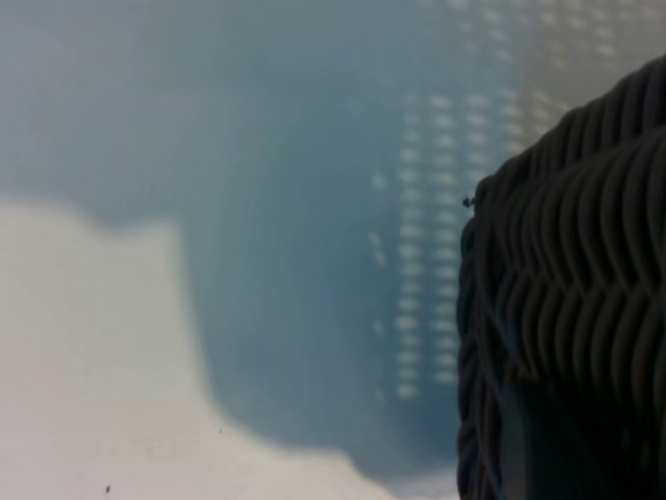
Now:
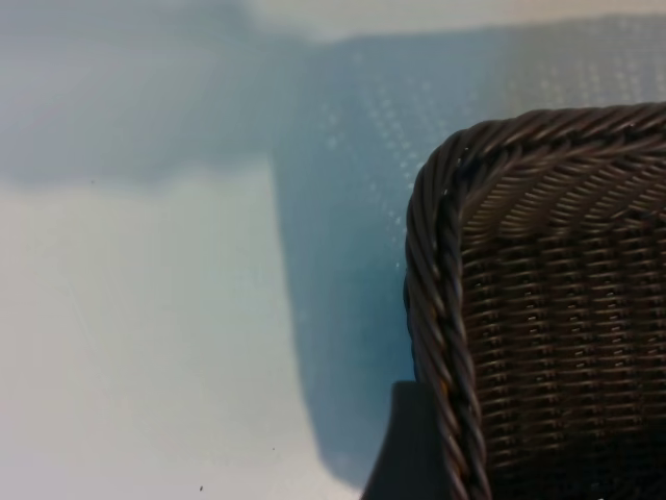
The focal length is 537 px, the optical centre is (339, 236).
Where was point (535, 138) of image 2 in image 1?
moved
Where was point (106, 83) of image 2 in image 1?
out of view
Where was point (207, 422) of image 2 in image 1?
[145, 447]
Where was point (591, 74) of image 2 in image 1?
out of view
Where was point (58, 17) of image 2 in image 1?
out of view
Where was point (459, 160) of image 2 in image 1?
moved
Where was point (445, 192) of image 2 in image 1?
moved
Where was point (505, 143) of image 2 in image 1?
moved
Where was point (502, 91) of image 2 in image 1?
out of view
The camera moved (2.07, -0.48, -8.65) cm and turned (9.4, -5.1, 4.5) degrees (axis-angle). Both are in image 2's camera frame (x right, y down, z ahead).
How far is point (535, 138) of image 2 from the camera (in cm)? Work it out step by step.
In image 1: it moved, so can't triangulate
Depth by eye ≈ 14.9 cm
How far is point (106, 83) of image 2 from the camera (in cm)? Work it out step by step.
In image 1: out of view, so can't triangulate
Depth by eye ≈ 18.1 cm
